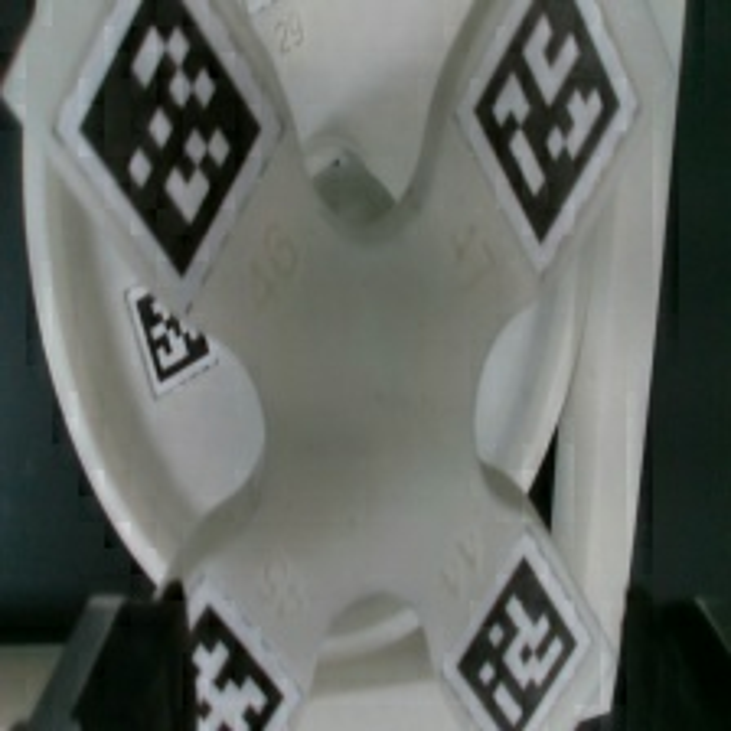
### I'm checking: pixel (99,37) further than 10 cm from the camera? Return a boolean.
false

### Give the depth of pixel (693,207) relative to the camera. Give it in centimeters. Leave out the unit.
22.2

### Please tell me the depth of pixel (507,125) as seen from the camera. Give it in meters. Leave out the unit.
0.090

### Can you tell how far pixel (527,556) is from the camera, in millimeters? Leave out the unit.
106

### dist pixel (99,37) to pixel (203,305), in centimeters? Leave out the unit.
2.7

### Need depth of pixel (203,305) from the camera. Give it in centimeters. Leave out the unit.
8.6

